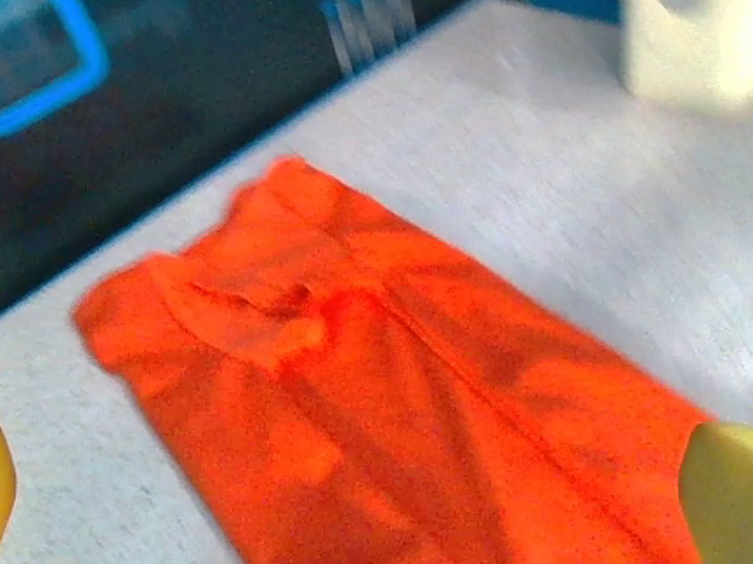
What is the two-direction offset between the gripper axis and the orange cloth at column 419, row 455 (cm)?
The gripper should go 4.9cm to the right and 25.3cm down.
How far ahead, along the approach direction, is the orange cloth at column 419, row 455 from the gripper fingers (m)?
Roughly 0.239m.
